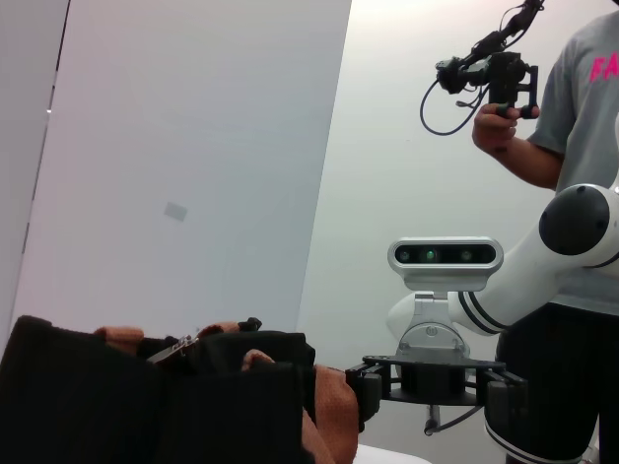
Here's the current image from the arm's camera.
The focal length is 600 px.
Input: What's the distance to the point at 108,310 from the camera position?
Output: Approximately 2.7 ft.
Input: how far the point at 108,310 from the point at 386,167
Output: Approximately 5.7 ft.
Input: how far is the point at 375,152 from the point at 394,14 in real life
Output: Approximately 1.8 ft.
Input: From this vantage point, how far off is the point at 280,200?
Output: Approximately 2.8 ft.
Input: Find the depth of the point at 386,167.
Output: Approximately 7.9 ft.
Input: Find the distance between the point at 178,121 and the camera.
Output: Approximately 2.8 ft.
